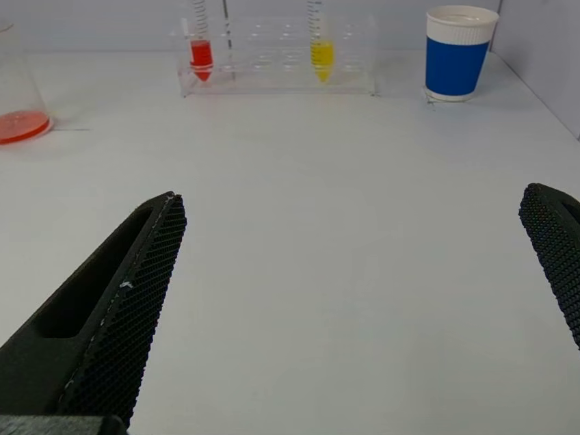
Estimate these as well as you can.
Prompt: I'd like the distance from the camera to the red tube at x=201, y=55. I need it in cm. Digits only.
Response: 54.4

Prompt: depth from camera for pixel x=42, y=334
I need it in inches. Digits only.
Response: 3.2

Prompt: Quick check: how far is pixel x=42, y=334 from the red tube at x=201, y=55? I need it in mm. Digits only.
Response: 513

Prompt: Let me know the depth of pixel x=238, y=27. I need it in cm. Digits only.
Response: 67.4

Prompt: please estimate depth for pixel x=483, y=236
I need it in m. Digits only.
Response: 0.328

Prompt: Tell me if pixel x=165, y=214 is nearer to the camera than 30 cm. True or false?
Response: True.

